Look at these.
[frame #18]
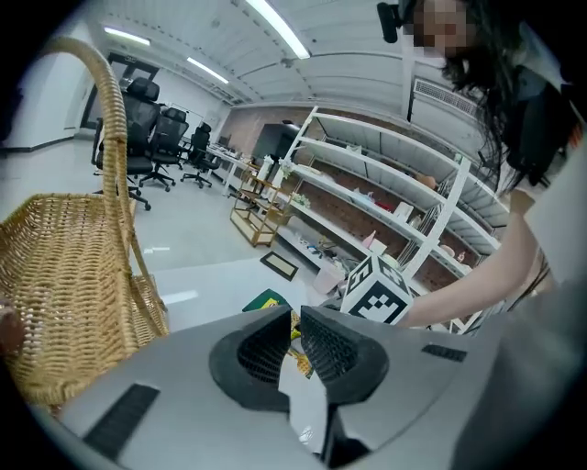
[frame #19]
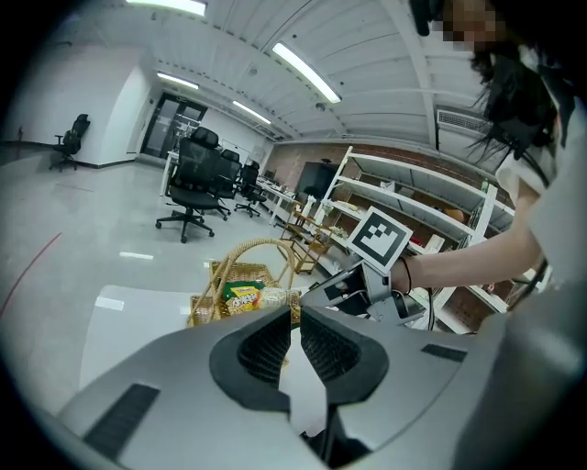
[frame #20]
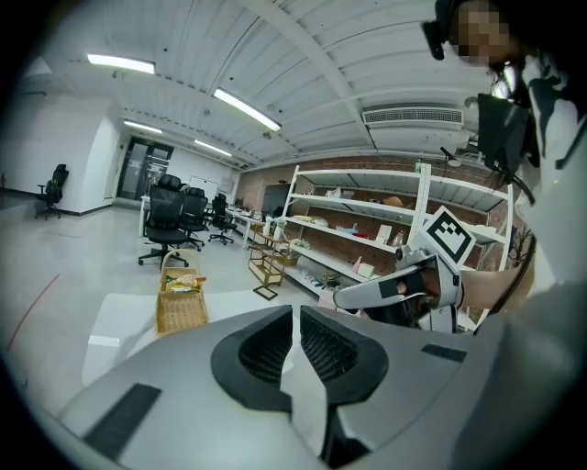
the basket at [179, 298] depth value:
0.5 meters
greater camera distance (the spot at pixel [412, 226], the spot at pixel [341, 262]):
the spot at pixel [341, 262]
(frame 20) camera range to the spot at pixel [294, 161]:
3.3 meters
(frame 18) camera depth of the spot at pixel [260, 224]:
1.8 meters
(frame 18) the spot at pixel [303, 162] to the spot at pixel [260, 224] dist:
1.4 meters
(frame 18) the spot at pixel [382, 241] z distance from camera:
1.7 meters
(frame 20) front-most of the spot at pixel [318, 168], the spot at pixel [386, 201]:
the spot at pixel [386, 201]
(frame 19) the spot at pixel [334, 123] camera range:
2.5 meters
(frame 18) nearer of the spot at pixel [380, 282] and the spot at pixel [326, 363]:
the spot at pixel [326, 363]
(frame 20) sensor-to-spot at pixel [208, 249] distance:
2.5 meters
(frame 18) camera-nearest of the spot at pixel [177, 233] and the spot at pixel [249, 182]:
the spot at pixel [177, 233]
